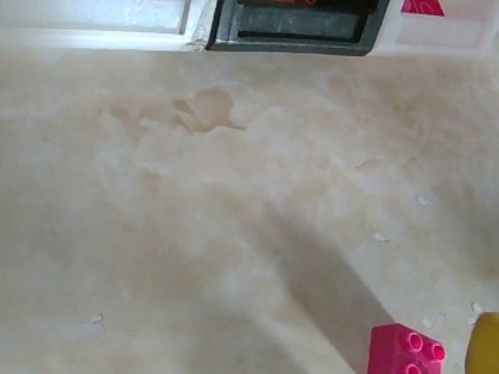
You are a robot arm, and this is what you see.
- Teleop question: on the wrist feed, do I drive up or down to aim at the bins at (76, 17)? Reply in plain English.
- Needs to go up.
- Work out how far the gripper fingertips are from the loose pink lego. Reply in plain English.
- Roughly 22.7 cm.
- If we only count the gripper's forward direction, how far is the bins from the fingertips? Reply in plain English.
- 18.0 cm forward.
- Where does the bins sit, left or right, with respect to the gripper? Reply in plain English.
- I'd say left.
